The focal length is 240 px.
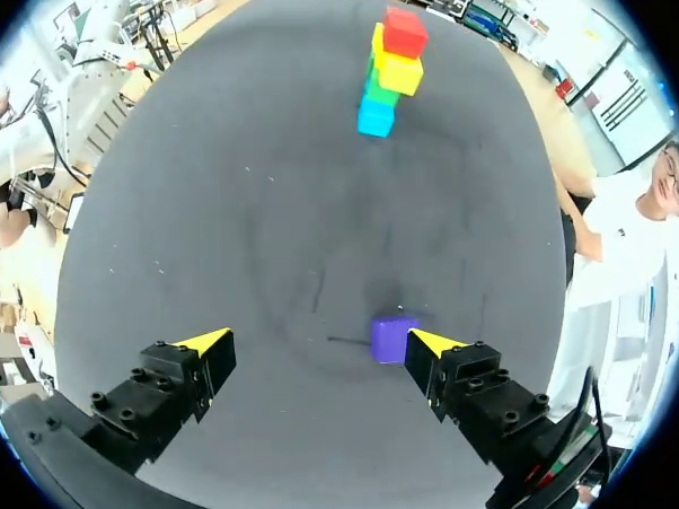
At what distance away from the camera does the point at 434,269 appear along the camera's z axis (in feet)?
0.652

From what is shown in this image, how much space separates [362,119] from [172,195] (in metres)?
0.203

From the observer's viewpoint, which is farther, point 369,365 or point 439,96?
point 439,96

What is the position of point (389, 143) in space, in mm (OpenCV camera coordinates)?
(52, -112, 221)

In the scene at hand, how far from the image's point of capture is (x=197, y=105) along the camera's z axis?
0.212m

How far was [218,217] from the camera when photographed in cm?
18.8

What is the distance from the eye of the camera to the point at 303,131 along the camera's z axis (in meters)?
0.214

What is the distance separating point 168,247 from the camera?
0.582ft

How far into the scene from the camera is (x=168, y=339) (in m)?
0.161

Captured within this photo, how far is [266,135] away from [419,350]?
0.737 ft

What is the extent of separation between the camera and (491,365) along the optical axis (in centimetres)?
6.3

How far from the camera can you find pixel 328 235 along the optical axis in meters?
0.195

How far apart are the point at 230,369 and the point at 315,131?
217 millimetres

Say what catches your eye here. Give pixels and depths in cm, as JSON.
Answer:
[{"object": "purple cube", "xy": [389, 338], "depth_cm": 15.5}]

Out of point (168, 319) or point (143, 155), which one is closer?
point (168, 319)

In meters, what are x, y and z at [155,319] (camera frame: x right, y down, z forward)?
(-0.166, 0.061, 0.163)

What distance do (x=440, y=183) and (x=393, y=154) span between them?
56mm
